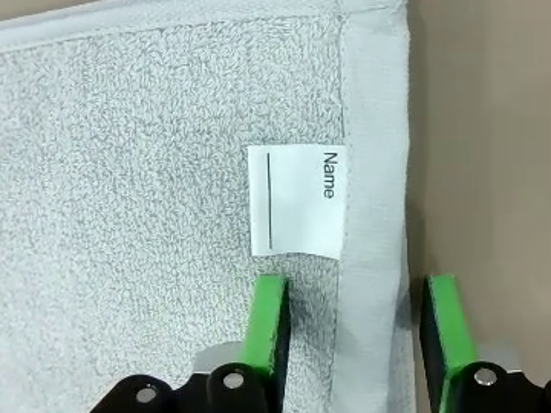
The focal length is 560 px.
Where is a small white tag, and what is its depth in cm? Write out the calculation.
Location: (299, 182)
Endpoints: (297, 146), (297, 251)
Span in pixels = 251 - 146 = 105 px
Real span: about 3.0 cm
Distance = focal length * real span / span in pixels = 560 * 3.0 / 105 = 16.0 cm
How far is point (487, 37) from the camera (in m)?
0.14
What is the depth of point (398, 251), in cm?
14.6
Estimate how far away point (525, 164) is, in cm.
14.7
